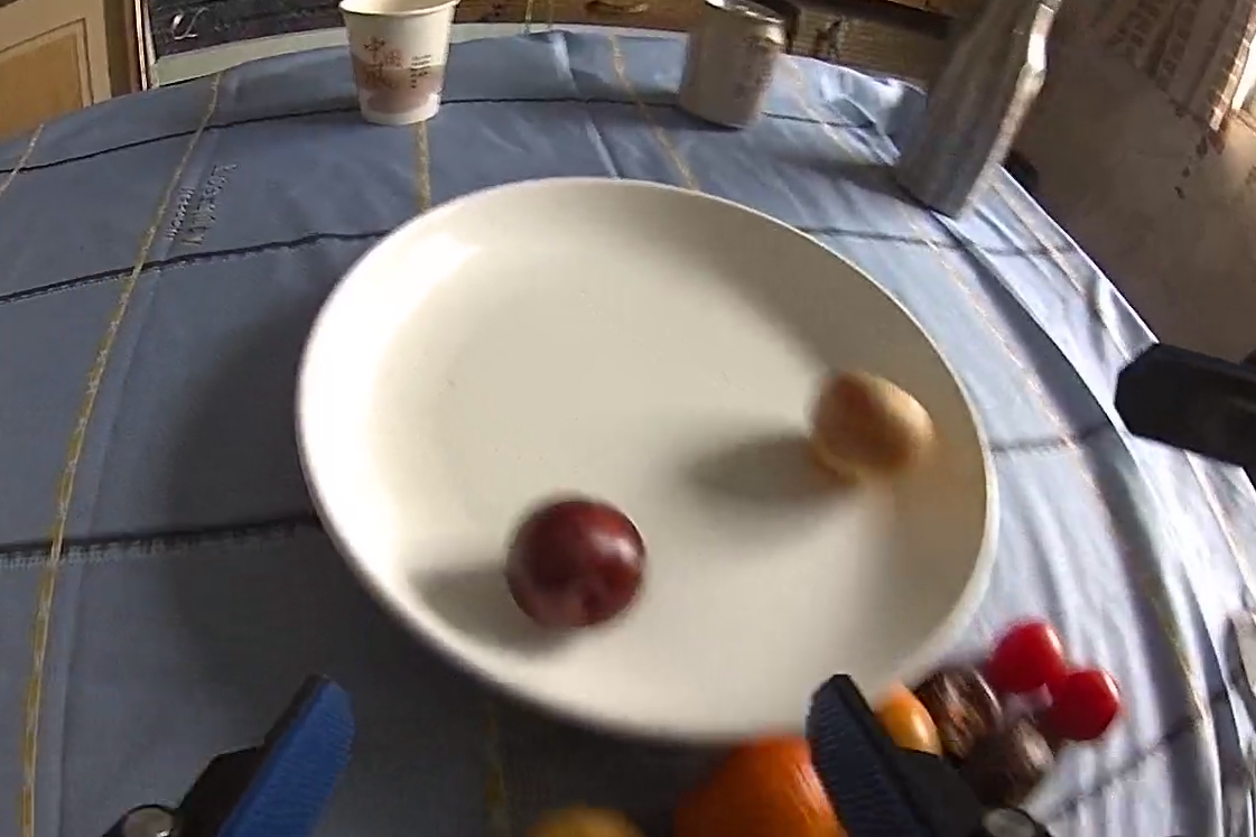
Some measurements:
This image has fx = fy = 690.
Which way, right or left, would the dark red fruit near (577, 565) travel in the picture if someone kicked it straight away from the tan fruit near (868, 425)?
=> left
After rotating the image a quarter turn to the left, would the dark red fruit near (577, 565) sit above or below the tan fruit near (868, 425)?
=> below
